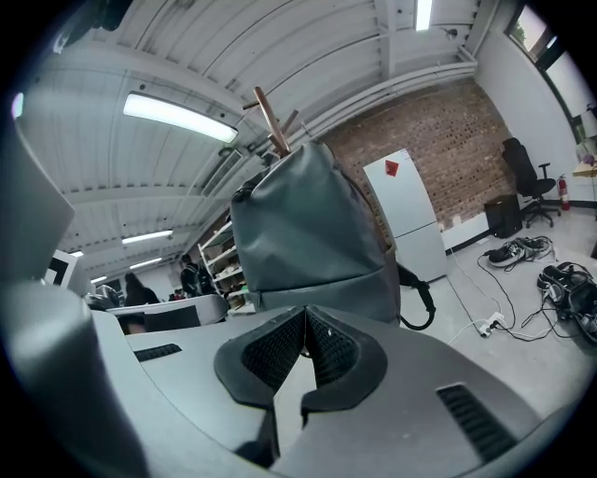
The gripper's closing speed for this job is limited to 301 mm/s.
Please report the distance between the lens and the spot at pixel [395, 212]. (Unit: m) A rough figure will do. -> 1.3
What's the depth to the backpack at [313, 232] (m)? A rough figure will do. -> 0.2
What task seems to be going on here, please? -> Possibly handling a grey bag.
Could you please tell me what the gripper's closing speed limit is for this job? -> The gripper's closing speed is limited to 301 mm/s.
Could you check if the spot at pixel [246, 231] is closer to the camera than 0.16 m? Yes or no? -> No.
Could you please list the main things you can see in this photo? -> I can see a gripper, a grey bag, a refrigerator, a brick wall, an office chair, shelves, cables and ceiling lights.
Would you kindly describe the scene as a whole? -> This is a wide, tilted view of an indoor workspace with a white ribbed ceiling, strip lights and a brick wall. The gripper's jaws are in the foreground with a grey bag just beyond them. Cables and dark equipment lie on the pale floor to the right.
